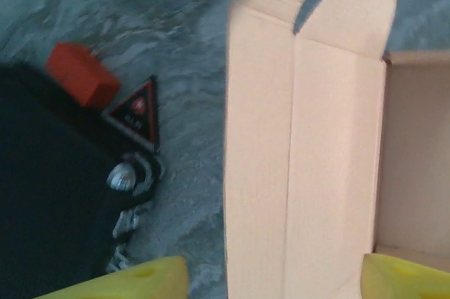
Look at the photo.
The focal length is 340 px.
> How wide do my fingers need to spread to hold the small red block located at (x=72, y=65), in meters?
around 0.041 m
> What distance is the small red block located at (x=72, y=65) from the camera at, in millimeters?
around 305 mm
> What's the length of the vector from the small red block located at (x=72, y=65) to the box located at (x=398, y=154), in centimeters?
around 29.2 cm
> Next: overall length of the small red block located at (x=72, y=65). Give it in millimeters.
around 68 mm
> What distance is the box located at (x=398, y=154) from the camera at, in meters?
around 0.259 m
